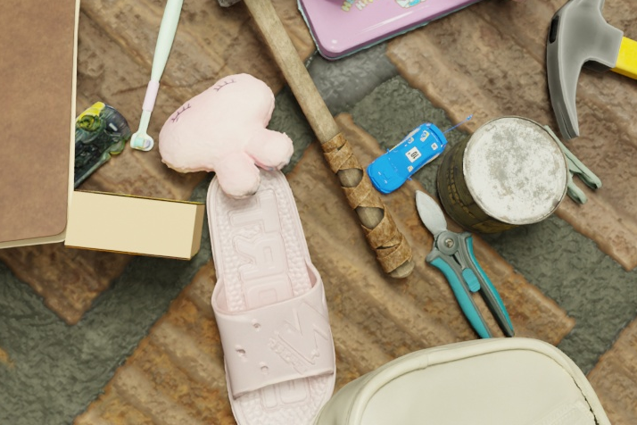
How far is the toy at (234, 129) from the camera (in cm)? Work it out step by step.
Opposite edges: (168, 168), (264, 82)
Real size ~ 10.7 cm
Apparent size = sqrt((264 - 168)**2 + (168 - 82)**2) = 129 px
Focal length ~ 820 px
Distance = focal length * real size / apparent size = 820 * 10.7 / 129 = 68.0 cm
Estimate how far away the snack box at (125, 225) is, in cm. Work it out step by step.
Opposite edges: (68, 218), (202, 232)
Real size ~ 10.6 cm
Apparent size = sqrt((202 - 68)**2 + (232 - 218)**2) = 135 px
Distance = focal length * real size / apparent size = 820 * 10.6 / 135 = 64.4 cm
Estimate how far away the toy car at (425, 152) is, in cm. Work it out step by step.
Opposite edges: (376, 189), (470, 115)
Real size ~ 10.2 cm
Apparent size = sqrt((470 - 376)**2 + (189 - 115)**2) = 120 px
Distance = focal length * real size / apparent size = 820 * 10.2 / 120 = 69.7 cm
